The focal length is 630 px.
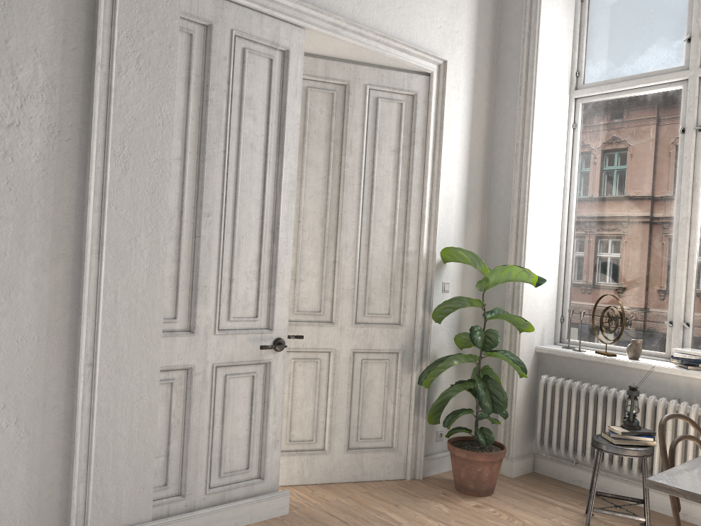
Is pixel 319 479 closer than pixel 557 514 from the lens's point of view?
No

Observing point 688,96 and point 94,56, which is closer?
point 94,56

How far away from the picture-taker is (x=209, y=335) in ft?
10.9

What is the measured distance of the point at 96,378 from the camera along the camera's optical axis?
290 cm

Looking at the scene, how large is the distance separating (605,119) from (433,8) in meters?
1.53

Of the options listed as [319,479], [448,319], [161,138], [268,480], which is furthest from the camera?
[448,319]

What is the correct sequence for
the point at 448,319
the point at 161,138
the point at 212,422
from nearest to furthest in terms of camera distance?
the point at 161,138 → the point at 212,422 → the point at 448,319

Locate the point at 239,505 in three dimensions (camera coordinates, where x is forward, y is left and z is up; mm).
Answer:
(3419, 607, -1326)

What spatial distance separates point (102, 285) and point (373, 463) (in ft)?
7.49

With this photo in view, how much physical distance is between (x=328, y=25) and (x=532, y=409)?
3.06 m

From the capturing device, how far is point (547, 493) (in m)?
4.25

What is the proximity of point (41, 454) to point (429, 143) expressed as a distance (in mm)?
2992

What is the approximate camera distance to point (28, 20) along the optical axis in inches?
105

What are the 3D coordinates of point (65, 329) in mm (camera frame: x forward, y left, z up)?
(2813, 1278, -299)

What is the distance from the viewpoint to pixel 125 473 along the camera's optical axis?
3.02 meters

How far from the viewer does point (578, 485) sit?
4.44 m

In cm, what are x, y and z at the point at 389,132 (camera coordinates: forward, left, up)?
(430, -26, 89)

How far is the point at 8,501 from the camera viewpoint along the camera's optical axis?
2.68 meters

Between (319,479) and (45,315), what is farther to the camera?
(319,479)

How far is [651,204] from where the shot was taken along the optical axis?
4406 mm

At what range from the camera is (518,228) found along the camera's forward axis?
4606 mm

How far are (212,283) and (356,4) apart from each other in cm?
194

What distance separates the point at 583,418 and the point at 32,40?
12.8 ft
